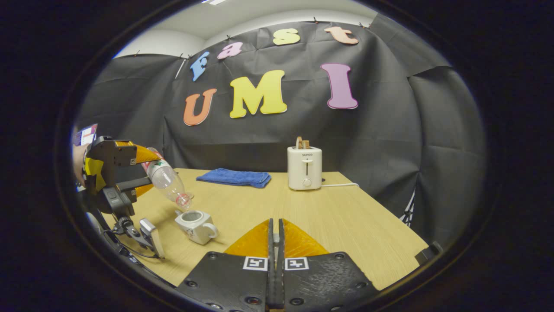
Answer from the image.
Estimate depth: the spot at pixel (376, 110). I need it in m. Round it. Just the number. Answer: 0.52
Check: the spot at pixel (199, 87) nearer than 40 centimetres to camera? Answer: no
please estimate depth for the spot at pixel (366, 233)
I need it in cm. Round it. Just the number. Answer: 20
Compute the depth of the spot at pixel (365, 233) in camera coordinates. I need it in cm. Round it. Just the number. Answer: 20
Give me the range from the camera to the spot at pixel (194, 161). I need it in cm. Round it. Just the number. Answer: 87
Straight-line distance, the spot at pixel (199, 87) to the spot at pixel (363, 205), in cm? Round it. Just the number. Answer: 132
